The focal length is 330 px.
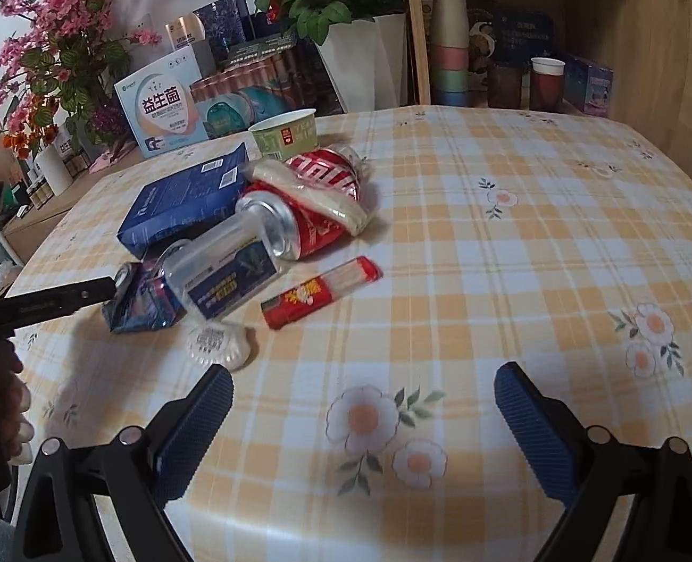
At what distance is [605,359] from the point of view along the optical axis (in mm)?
151

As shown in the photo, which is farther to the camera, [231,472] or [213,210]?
[213,210]

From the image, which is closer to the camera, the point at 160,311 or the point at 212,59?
the point at 160,311

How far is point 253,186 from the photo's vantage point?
0.274 m

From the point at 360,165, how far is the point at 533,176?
0.630ft

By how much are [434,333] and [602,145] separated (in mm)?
410

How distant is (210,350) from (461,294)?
0.169 metres

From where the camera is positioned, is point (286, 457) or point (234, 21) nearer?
point (286, 457)

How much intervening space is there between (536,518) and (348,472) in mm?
99

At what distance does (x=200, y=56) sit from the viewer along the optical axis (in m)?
0.530

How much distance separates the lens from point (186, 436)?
74 millimetres

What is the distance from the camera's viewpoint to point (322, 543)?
0.121m

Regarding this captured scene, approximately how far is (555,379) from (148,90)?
0.884m

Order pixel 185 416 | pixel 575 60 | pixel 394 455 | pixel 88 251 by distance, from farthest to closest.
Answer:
pixel 575 60, pixel 88 251, pixel 394 455, pixel 185 416

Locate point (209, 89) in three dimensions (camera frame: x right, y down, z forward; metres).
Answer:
(-0.266, -0.362, 0.508)

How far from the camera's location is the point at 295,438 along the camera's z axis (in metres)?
0.162

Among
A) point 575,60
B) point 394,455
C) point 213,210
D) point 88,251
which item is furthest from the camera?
point 575,60

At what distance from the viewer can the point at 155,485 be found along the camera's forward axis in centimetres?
5.6

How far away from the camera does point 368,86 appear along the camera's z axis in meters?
0.493

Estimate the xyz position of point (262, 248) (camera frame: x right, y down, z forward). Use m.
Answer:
(-0.060, -0.023, 0.229)

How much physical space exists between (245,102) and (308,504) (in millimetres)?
608

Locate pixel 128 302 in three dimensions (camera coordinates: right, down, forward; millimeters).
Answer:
(-199, 20, 251)

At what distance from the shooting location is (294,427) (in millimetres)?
167
